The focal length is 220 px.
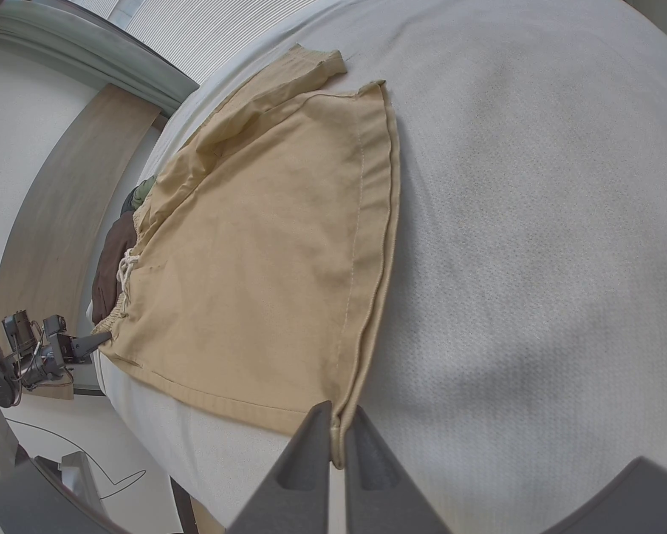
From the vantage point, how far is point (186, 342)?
0.568 feet

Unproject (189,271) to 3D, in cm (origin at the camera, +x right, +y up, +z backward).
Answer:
(-14.6, -0.2, -20.0)

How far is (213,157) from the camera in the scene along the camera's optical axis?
225mm

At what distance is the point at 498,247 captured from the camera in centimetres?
8.3

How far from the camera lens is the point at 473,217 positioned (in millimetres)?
93

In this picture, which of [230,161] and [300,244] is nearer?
[300,244]

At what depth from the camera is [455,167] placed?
0.104 meters

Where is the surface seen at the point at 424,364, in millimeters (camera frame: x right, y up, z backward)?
(40, -41, -85)

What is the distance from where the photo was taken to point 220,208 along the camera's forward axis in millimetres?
197

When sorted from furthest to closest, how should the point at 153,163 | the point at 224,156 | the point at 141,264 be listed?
1. the point at 153,163
2. the point at 141,264
3. the point at 224,156

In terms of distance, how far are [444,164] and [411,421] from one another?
0.423 ft

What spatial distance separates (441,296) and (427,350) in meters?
0.025

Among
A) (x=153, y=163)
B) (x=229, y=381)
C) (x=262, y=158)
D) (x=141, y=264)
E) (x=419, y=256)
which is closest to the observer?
(x=419, y=256)

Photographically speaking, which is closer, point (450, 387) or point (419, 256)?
point (450, 387)

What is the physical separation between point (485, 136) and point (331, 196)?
97 millimetres

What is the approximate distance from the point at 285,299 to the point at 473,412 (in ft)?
0.374

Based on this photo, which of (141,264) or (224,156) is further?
(141,264)

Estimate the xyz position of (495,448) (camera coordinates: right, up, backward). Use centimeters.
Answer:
(6.7, -7.2, -5.8)

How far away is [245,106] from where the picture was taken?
19.4 cm

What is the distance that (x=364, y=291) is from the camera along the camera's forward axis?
0.103m

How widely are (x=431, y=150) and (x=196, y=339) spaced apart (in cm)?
22.3

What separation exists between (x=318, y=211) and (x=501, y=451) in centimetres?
15.5

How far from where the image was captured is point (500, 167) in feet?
0.298
